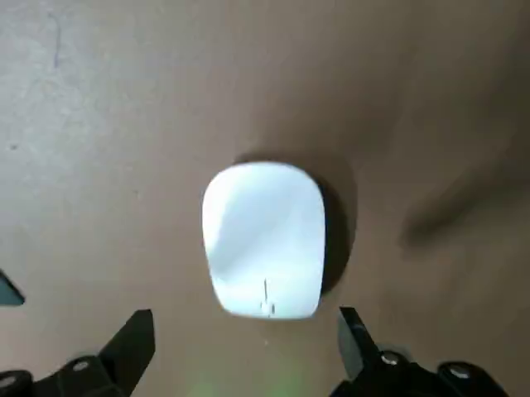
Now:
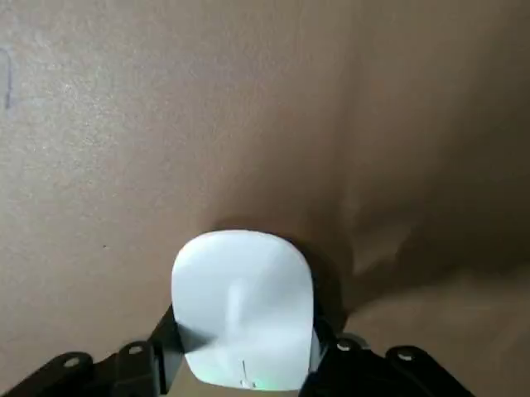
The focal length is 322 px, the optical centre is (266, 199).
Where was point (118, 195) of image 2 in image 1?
[149, 142]
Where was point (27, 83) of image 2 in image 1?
[73, 44]
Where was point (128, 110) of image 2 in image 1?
[158, 62]
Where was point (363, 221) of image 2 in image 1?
[362, 153]
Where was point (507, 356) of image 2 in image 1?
[495, 278]
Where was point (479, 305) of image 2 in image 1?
[468, 229]
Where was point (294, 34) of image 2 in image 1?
out of view
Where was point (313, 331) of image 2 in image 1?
[323, 255]
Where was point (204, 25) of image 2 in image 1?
out of view
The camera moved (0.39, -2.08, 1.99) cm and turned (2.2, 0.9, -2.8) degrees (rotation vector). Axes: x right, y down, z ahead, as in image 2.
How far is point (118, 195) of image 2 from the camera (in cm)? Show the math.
Match in image 1: (149, 142)
Lens distortion: small
Corrected for the turn = (149, 142) rotated by (-2.2, -0.9, 2.8) degrees = (147, 149)
Shift in y = 149 - 195 = -46 px
Pixels from centre = 149 - 199 = -50 px
Depth = (focal length * move down - pixels from centre * move ahead) / shift = (322 * (-2.08) - (-50) * 1.99) / (-46) = (-669.76 - (-99.5)) / (-46) = -570.26 / (-46) = 12.4 cm
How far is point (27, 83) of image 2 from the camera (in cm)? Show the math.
Match in image 1: (73, 44)
Lens distortion: small
Corrected for the turn = (73, 44) rotated by (-2.2, -0.9, 2.8) degrees = (77, 48)
Shift in x = 77 - 27 = 50 px
Pixels from centre = 77 - 266 = -189 px
Depth = (focal length * move right - pixels from centre * move ahead) / shift = (322 * 0.39 - (-189) * 1.99) / 50 = (125.58 - (-376.11)) / 50 = 501.69 / 50 = 10.0 cm
